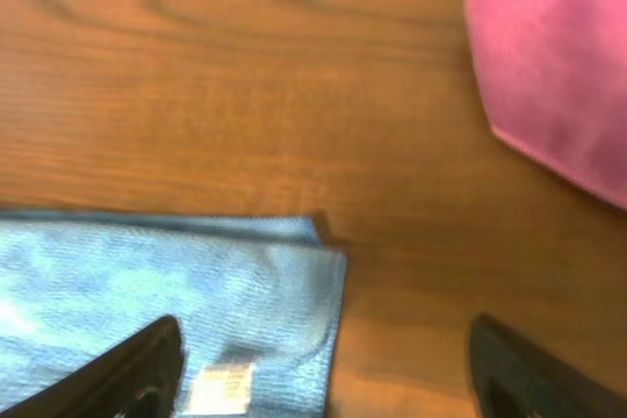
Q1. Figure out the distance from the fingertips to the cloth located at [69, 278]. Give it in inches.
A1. 5.9

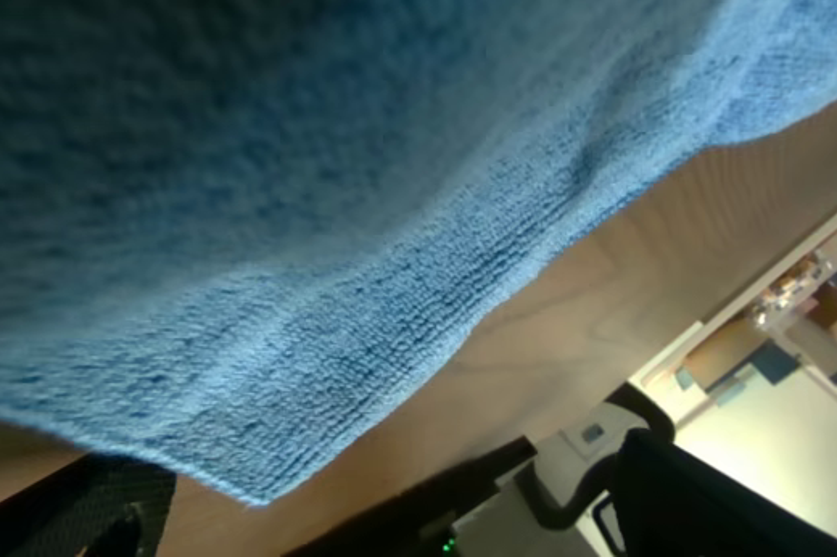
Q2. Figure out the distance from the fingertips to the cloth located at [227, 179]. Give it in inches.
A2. 2.3

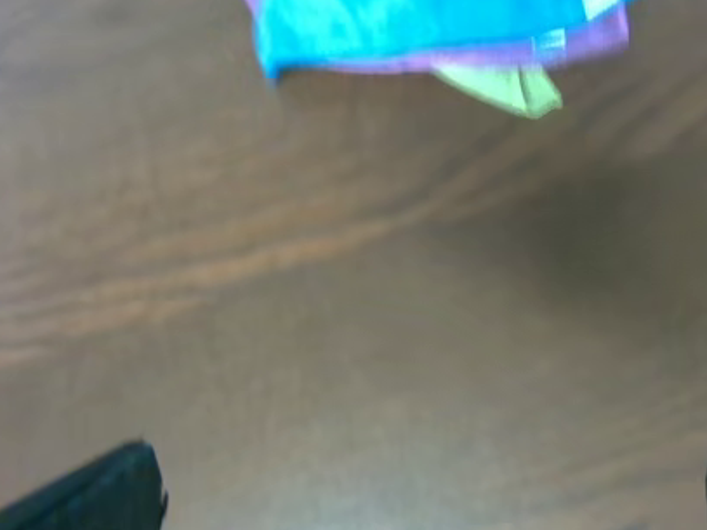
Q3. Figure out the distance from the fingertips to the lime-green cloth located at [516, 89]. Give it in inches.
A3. 11.1

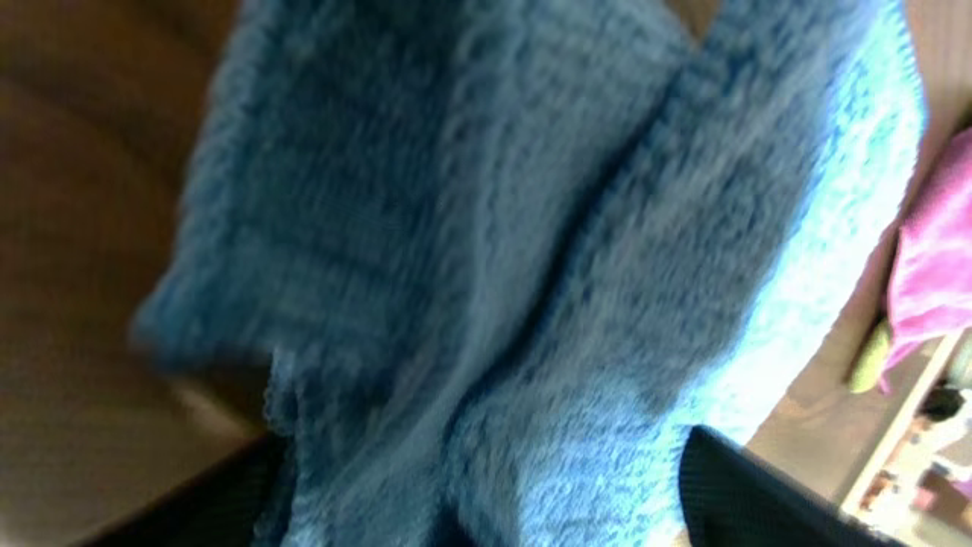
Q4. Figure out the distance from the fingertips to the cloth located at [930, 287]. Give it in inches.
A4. 16.2

